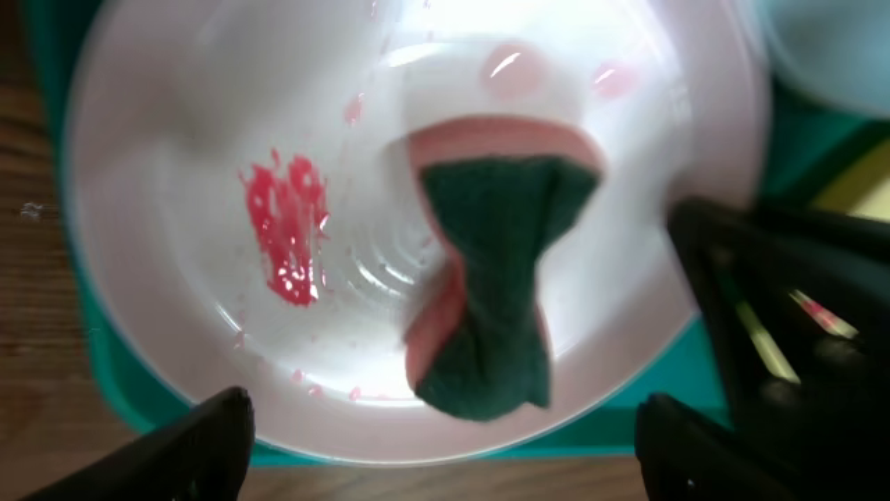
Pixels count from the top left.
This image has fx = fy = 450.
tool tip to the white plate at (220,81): 94 millimetres.
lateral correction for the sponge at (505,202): Right: 15 millimetres.
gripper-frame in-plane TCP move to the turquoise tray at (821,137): Right: 135 millimetres; up: 39 millimetres.
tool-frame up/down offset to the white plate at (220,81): Up: 61 millimetres.
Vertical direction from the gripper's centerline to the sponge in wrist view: Up.
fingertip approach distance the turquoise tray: 92 millimetres.
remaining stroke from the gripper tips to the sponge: 34 millimetres.
